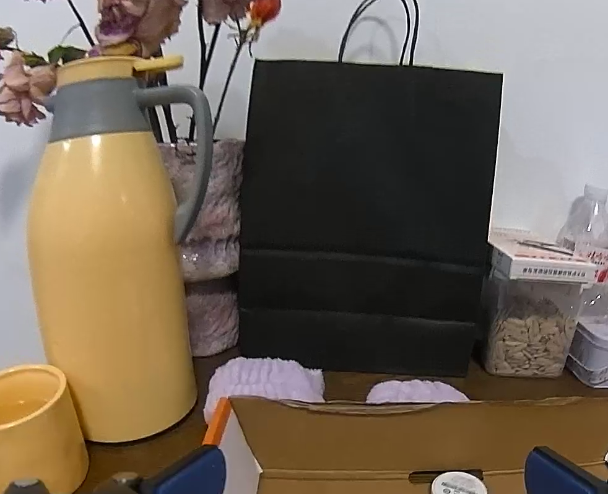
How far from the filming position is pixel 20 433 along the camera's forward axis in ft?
0.81

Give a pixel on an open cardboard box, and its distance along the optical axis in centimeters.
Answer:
(437, 433), 29.3 centimeters

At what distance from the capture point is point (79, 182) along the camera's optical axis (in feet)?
1.03

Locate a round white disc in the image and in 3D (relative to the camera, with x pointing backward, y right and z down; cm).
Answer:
(457, 493), at (-26.9, 10.3, 16.7)

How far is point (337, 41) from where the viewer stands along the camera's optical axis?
0.52 meters

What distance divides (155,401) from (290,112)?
0.962 feet

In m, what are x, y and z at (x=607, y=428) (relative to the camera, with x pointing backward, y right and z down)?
(-0.285, 0.238, 0.135)

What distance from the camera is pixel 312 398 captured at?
34.4 cm

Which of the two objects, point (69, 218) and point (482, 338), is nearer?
point (69, 218)

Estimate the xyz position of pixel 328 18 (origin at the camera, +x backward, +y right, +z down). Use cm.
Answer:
(-51.5, 1.9, -28.2)

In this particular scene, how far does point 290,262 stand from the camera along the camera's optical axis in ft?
1.54

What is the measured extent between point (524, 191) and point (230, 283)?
0.37 m

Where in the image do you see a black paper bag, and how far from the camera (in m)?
[369, 215], 0.451 m

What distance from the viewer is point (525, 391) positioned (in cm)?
42.9

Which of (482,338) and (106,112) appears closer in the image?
(106,112)

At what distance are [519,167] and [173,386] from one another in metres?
0.46

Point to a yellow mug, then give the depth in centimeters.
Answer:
[20,436], 24.7 centimeters

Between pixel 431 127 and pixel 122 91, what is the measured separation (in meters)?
0.28

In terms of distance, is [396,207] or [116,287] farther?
[396,207]

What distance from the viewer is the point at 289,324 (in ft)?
1.58

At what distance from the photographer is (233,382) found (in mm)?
352

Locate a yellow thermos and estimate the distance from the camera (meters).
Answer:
(109,278), 0.324 meters
